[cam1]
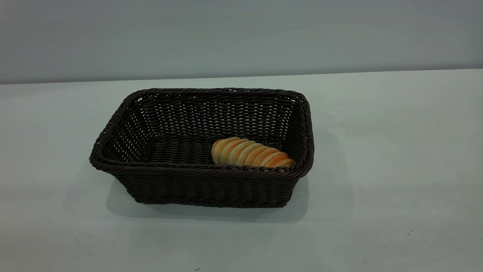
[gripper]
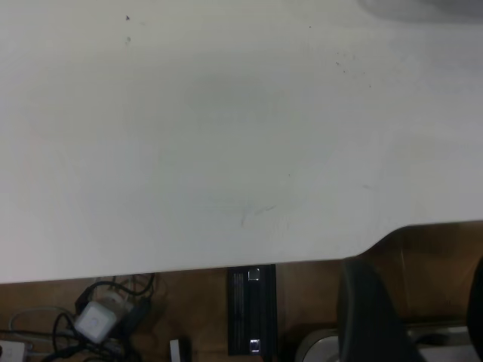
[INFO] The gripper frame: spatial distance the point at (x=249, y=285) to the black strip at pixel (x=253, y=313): 6.5 centimeters
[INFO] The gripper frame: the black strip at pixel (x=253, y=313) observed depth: 110.0 centimeters
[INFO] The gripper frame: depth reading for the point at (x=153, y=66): 42.1 centimeters
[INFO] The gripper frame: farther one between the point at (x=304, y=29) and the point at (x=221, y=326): the point at (x=221, y=326)
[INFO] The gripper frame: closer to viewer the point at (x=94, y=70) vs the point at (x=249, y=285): the point at (x=94, y=70)
